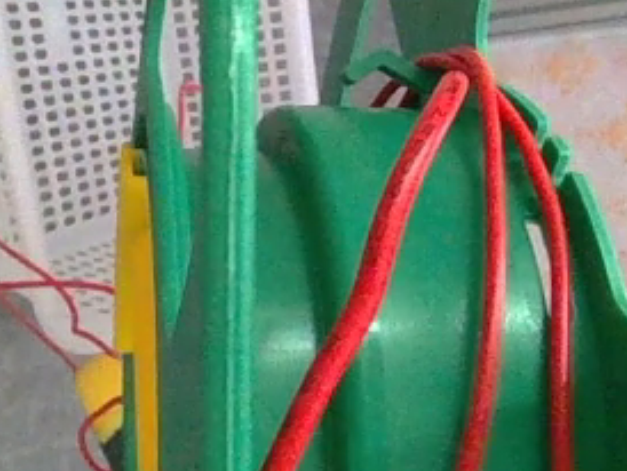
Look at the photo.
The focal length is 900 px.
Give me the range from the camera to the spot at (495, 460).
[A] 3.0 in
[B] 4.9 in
[B] 4.9 in
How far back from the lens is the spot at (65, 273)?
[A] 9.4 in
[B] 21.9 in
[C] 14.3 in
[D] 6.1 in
[B] 21.9 in
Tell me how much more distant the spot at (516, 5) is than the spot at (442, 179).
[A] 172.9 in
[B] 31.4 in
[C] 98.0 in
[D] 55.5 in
[B] 31.4 in
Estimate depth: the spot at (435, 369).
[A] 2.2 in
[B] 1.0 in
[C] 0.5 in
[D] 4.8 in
[D] 4.8 in
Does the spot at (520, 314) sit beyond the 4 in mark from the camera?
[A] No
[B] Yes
[B] Yes
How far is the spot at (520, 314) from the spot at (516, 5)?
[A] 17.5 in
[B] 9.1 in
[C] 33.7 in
[C] 33.7 in
